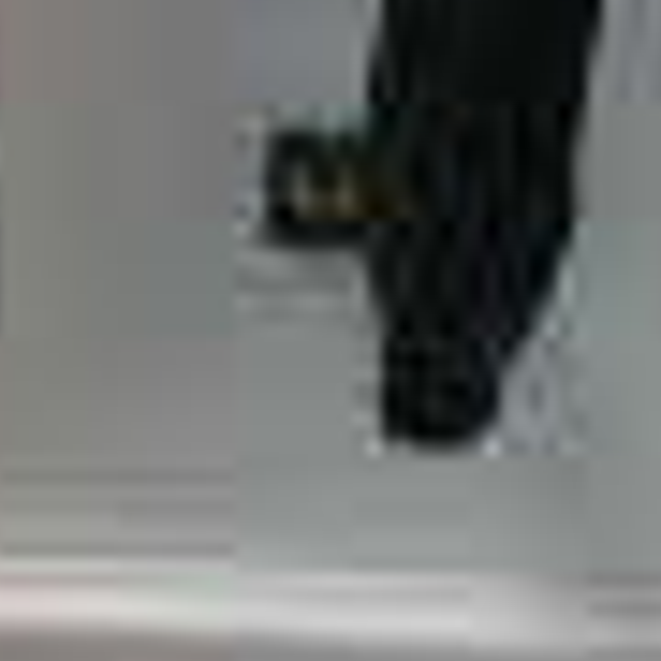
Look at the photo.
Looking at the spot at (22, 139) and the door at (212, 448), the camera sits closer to the spot at (22, 139).
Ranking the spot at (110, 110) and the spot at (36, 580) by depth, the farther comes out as the spot at (36, 580).
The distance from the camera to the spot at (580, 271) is 0.306 meters.
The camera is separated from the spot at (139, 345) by 0.321 meters.
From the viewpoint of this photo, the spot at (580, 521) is 0.348 meters away.
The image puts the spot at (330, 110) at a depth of 0.284 meters.
